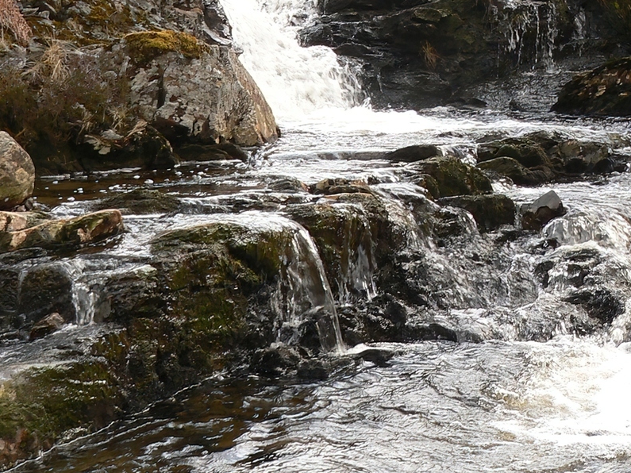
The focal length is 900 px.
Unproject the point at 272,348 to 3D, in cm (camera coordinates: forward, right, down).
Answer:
(801, -39, 99)

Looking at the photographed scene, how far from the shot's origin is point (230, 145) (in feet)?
40.5

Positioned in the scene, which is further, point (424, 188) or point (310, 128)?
point (310, 128)

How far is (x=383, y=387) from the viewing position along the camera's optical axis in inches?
296

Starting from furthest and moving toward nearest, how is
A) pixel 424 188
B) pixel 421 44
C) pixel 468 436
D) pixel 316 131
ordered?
pixel 421 44
pixel 316 131
pixel 424 188
pixel 468 436

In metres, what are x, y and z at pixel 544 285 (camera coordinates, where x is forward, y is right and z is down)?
(9.57, 2.40, 0.51)

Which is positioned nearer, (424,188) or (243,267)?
(243,267)

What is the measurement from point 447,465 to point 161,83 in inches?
295

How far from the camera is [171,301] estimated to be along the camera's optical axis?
758 cm

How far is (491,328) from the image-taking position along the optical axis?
8876 millimetres

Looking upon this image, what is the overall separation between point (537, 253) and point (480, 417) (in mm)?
3526

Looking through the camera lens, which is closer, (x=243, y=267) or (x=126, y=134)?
(x=243, y=267)

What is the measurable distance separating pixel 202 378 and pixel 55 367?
135 centimetres

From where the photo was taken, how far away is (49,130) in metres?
10.8

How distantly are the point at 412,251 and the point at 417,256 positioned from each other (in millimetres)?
76

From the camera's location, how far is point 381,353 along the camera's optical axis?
27.4 feet

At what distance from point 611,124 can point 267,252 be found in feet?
30.3

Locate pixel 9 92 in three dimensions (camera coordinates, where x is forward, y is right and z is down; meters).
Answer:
(10.64, -3.69, -1.74)

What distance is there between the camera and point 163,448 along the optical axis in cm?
639

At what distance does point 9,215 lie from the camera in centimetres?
817

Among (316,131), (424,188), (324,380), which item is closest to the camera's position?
(324,380)

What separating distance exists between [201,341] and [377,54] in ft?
39.0

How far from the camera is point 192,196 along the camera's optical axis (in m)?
9.88
